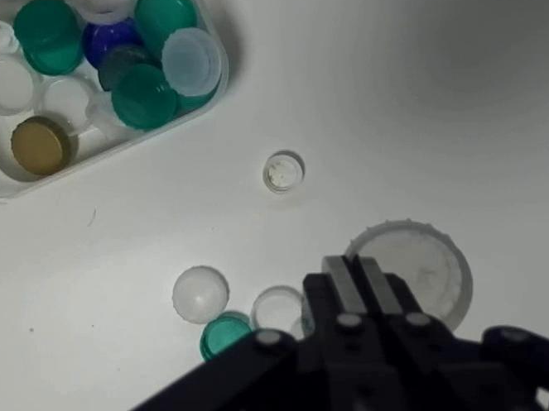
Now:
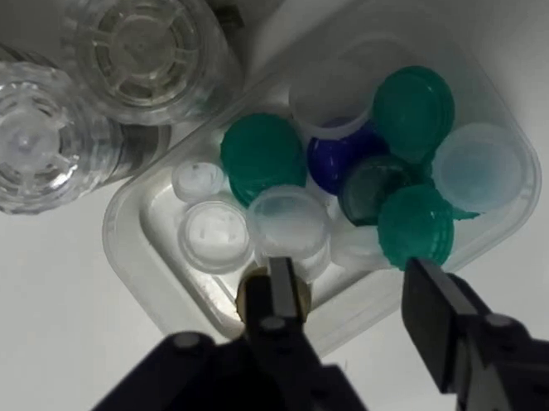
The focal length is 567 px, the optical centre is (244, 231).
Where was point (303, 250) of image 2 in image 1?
[72, 112]
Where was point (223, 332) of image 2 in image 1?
[4, 169]
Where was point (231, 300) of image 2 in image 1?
[10, 140]
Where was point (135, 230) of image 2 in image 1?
out of view
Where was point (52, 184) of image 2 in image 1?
out of view
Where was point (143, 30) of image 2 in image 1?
out of view
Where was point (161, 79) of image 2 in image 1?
out of view
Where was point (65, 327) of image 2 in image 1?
out of view
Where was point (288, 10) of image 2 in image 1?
out of view
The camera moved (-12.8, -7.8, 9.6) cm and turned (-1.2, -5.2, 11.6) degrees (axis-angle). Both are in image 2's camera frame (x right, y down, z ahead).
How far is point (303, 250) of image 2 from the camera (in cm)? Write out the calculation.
In image 1: (72, 112)
Lens distortion: small
With the camera's turn undone = (72, 112) rotated by (1.2, 5.2, -11.6) degrees = (105, 134)
Parallax in x = 105 - 303 = -198 px
Pixels from centre = 105 - 244 = -139 px
Depth = (focal length * move right - pixels from centre * move ahead) / parallax = (567 * (-12.8) - (-139) * 9.6) / (-198) = (-7257.6 - (-1334.4)) / (-198) = -5923.2 / (-198) = 29.9 cm
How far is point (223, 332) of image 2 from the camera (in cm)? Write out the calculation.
In image 1: (4, 169)
Lens distortion: small
With the camera's turn undone = (4, 169) rotated by (1.2, 5.2, -11.6) degrees = (54, 202)
Parallax in x = 54 - 223 = -169 px
Pixels from centre = 54 - 244 = -190 px
Depth = (focal length * move right - pixels from centre * move ahead) / parallax = (567 * (-12.8) - (-190) * 9.6) / (-169) = (-7257.6 - (-1824)) / (-169) = -5433.6 / (-169) = 32.2 cm
